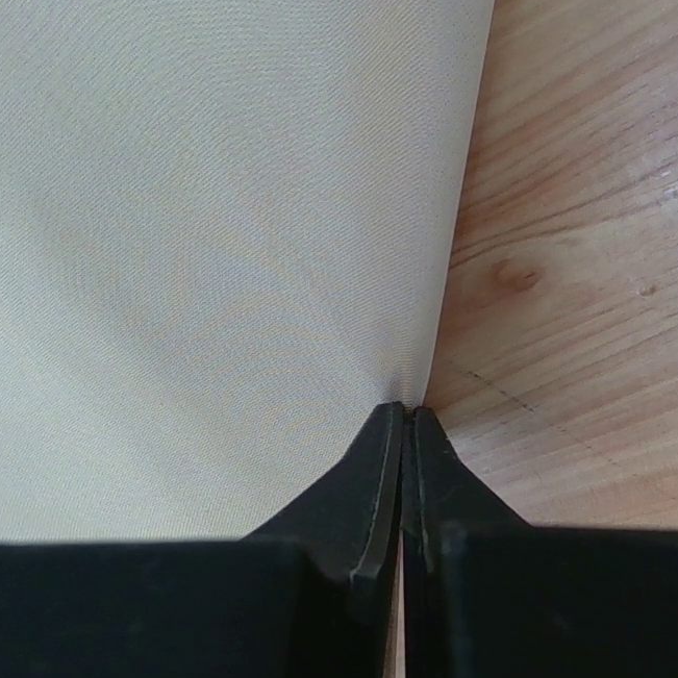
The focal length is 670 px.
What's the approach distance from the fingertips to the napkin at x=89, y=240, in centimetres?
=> 2.9
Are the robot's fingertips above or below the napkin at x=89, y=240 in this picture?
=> below
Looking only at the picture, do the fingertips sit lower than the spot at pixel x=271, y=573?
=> no
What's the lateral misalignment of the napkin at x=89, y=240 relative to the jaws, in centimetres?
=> left 6.8
